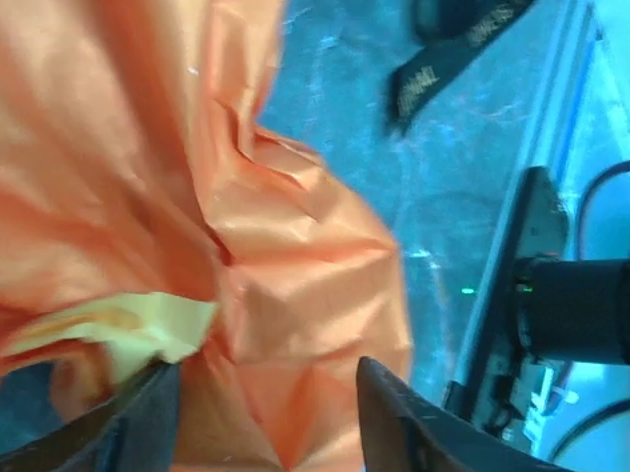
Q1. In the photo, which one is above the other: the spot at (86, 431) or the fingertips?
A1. the fingertips

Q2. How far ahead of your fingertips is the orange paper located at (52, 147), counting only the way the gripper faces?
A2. approximately 3.6 cm

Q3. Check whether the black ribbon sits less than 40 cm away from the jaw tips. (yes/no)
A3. yes

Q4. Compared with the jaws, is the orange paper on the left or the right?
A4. left

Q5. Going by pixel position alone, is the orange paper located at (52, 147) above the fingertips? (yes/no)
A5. yes

